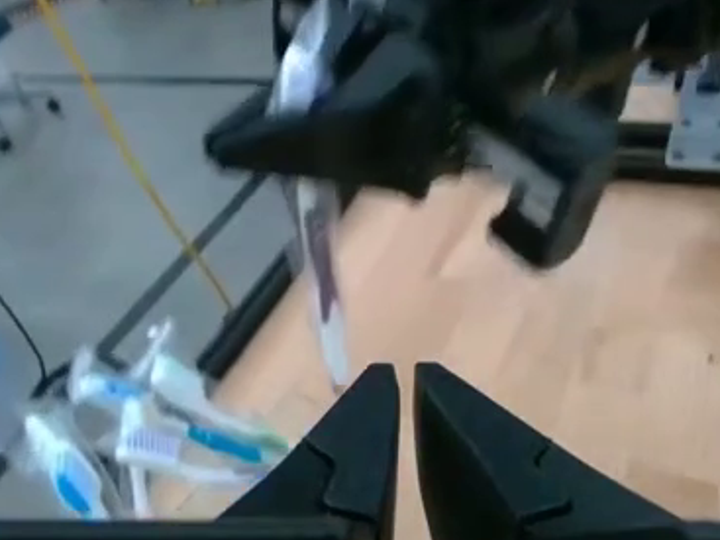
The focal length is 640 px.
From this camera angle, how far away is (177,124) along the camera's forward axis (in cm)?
283.0

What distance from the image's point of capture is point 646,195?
55.6 cm

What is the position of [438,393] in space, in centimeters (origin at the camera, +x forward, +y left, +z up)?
(9.2, -1.1, -1.8)

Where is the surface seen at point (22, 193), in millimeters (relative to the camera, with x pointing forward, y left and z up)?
(2674, 1451, 329)

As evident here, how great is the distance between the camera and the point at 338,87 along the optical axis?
0.742 feet

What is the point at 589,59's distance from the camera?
275 millimetres

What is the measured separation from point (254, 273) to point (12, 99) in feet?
7.376

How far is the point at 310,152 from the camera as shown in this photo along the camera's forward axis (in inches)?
8.82

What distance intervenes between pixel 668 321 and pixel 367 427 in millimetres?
432

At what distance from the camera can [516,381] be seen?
0.443m

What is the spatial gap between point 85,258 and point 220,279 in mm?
594

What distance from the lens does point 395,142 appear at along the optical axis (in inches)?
9.02

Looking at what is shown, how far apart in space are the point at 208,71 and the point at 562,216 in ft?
10.649

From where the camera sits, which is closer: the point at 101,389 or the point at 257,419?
the point at 101,389

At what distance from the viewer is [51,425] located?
28.6cm

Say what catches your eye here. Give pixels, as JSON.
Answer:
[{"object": "wrapped toothbrush", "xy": [320, 277]}]

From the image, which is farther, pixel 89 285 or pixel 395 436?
pixel 89 285
